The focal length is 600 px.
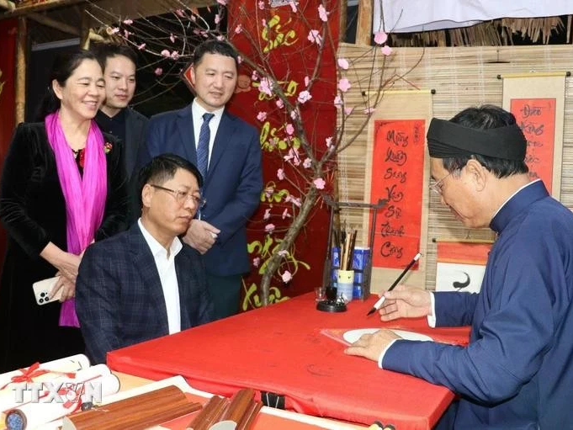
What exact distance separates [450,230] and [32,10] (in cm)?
433

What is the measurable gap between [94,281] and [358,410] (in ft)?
3.75

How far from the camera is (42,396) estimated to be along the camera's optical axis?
1111 mm

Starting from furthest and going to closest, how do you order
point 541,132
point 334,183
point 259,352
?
1. point 334,183
2. point 541,132
3. point 259,352

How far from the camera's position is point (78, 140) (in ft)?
9.27

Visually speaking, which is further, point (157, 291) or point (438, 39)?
point (438, 39)

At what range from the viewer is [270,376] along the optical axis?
1.34 metres

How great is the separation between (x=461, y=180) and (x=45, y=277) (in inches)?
79.5

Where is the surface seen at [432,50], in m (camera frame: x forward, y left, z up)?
(3.01, -0.74, 0.82)

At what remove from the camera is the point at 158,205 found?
2.17 m

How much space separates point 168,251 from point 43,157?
0.88m

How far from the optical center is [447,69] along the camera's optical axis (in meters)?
2.98

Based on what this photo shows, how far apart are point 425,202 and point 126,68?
1680 mm

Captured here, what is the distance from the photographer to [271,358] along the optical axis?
1493mm

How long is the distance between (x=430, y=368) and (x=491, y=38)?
2255 mm

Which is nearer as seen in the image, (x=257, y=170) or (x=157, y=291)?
(x=157, y=291)

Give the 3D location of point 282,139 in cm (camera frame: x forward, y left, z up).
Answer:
(378, 3, 48)

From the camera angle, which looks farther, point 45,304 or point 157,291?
point 45,304

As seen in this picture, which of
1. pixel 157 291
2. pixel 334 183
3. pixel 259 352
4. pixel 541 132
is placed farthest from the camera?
pixel 334 183

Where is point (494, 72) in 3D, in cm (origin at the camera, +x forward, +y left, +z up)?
(287, -100, 68)

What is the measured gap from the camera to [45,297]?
8.81 ft

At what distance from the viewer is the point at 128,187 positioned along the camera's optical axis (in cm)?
301

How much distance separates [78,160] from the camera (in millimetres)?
2798
